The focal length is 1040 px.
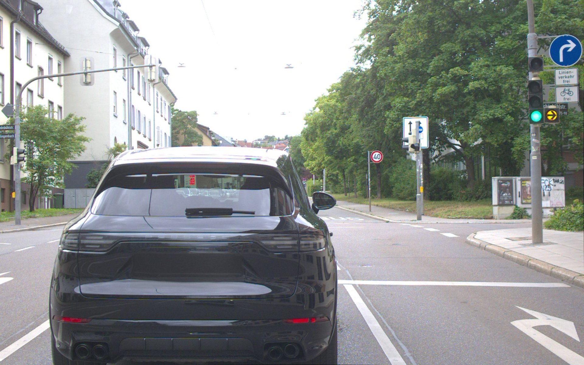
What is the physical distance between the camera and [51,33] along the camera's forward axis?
197ft

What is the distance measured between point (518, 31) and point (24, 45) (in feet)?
89.5

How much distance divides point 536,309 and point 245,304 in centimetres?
582

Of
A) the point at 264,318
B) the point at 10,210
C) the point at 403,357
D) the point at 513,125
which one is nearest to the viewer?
the point at 264,318

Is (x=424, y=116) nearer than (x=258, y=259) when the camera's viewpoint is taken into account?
No

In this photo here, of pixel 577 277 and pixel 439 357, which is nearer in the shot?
pixel 439 357

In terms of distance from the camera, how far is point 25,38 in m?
56.6

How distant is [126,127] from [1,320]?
6133cm

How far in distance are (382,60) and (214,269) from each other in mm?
47585

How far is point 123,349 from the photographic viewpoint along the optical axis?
6.46m

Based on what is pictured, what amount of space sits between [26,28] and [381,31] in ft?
62.5

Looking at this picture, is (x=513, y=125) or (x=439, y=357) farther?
(x=513, y=125)

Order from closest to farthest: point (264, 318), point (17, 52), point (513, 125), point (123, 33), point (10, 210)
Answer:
point (264, 318) → point (513, 125) → point (10, 210) → point (17, 52) → point (123, 33)

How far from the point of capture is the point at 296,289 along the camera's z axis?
6597mm

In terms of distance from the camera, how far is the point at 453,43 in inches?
1716

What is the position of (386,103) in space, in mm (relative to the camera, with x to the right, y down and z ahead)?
(4787, -3708, 51616)

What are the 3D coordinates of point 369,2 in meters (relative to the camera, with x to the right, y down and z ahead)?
(4.19, -9.21, 54.87)

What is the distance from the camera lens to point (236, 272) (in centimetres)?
641

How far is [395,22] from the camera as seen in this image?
53.4 metres

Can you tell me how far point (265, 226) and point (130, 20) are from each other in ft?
229

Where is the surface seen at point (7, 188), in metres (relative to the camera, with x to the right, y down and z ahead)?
(-12.16, 0.42, 44.81)

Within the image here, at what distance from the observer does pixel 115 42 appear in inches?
2700

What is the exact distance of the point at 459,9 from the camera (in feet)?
151
